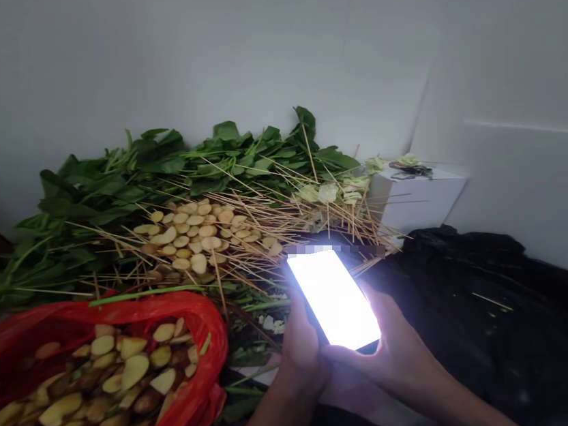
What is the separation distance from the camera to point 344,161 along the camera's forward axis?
21.91 inches

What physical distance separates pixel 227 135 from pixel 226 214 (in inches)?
10.64

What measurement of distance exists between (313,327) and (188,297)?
0.644ft

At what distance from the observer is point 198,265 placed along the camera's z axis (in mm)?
390

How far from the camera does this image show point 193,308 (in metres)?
0.30

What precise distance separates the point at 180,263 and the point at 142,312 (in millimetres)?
102

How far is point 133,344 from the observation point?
0.30 metres

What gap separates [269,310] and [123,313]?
207 mm

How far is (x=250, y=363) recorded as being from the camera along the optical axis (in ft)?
0.95

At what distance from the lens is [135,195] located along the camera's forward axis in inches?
18.36

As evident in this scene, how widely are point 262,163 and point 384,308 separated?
43.6cm

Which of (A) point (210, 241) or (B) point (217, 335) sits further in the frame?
(A) point (210, 241)

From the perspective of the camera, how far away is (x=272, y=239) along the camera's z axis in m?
0.44

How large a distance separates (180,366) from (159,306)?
0.10m

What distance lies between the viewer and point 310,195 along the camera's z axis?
0.57 m

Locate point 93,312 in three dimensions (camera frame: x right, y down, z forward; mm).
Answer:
(-264, 184, 317)

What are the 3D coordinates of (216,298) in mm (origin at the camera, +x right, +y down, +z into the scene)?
(-112, 191, 366)

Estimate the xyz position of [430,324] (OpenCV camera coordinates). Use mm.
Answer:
(237, 238, 316)

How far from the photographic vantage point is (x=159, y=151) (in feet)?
1.52
